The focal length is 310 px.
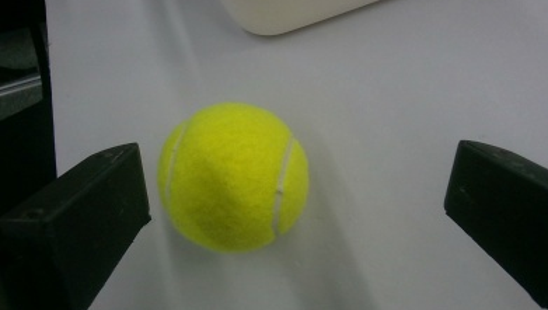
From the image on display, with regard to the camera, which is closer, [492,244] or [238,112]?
[492,244]

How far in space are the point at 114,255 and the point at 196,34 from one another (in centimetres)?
20.3

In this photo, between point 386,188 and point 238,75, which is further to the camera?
point 238,75

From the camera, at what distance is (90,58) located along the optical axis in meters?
0.23

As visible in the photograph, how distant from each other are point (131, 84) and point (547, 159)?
27.0 cm

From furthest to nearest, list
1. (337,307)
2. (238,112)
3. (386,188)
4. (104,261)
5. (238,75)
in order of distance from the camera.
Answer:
(238,75) > (386,188) > (337,307) > (238,112) > (104,261)

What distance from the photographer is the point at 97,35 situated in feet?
0.79

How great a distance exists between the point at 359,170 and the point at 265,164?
84 millimetres

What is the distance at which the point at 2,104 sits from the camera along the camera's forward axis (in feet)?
3.52

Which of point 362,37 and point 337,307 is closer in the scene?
point 337,307

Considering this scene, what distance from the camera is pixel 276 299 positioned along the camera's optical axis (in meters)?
0.15

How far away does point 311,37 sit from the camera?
0.23 m

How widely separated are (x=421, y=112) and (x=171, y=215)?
16.3 centimetres

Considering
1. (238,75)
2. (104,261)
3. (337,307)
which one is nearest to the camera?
(104,261)

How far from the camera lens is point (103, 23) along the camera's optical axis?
0.813 ft

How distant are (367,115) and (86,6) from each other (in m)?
0.25

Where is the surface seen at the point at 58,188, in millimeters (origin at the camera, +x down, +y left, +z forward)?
(7, 47, 65)

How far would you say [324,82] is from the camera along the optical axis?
210 mm

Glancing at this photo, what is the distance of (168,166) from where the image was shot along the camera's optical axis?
119 millimetres

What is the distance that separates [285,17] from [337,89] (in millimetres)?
61

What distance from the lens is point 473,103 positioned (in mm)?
199

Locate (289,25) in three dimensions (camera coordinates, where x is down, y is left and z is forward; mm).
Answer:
(-92, -11, 219)

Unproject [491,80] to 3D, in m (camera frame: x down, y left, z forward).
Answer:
(-0.051, -0.148, 0.207)
